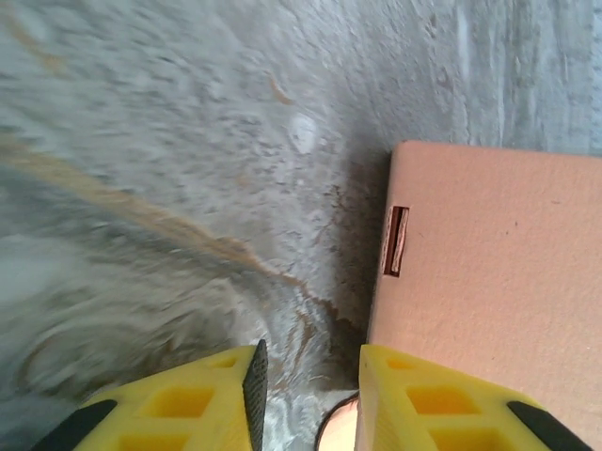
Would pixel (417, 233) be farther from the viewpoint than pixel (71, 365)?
Yes
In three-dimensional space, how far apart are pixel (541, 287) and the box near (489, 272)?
1.4cm
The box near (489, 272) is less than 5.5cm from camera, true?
No
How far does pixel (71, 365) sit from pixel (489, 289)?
10.5cm
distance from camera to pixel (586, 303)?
10.0cm
